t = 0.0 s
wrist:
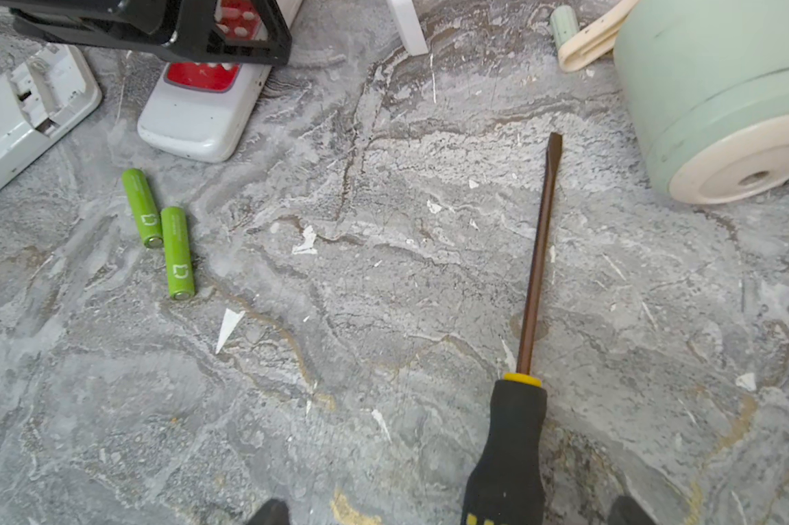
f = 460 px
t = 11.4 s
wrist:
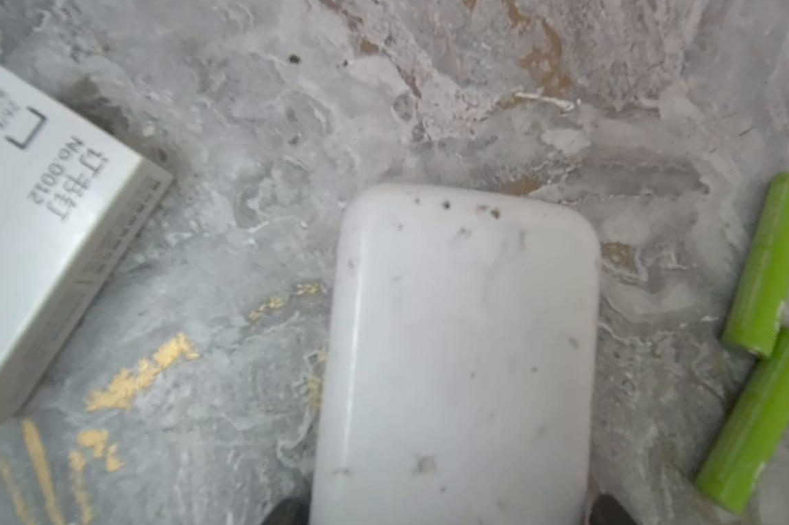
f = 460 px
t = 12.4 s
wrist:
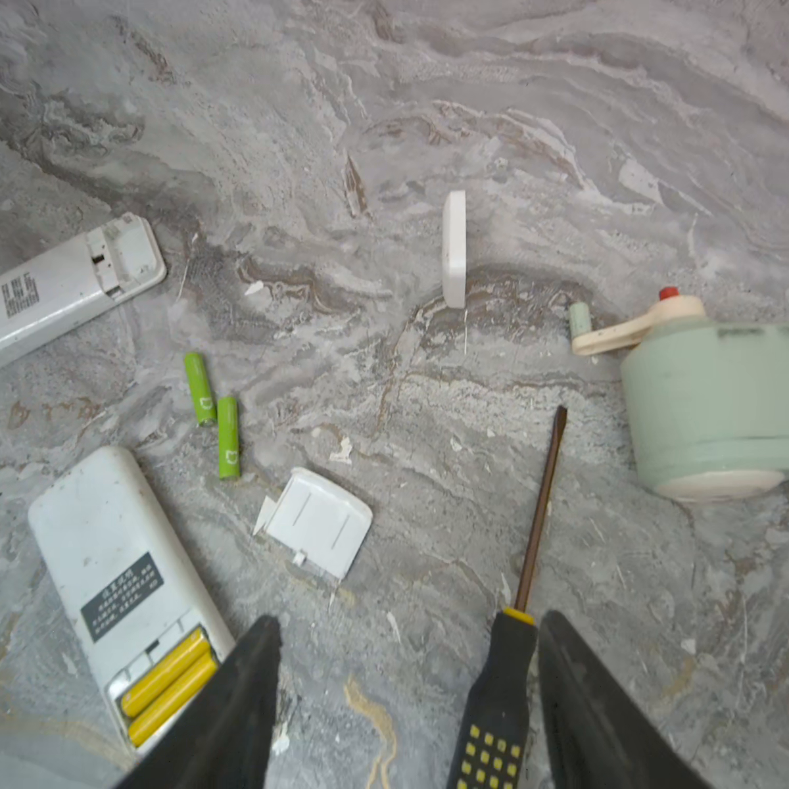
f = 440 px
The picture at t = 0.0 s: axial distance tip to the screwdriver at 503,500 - 0.033 meters
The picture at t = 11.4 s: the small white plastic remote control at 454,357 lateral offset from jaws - right by 0.003 meters
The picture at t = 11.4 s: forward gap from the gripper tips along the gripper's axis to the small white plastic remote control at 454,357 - 0.008 meters
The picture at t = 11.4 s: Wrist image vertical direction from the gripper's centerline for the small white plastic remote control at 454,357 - up
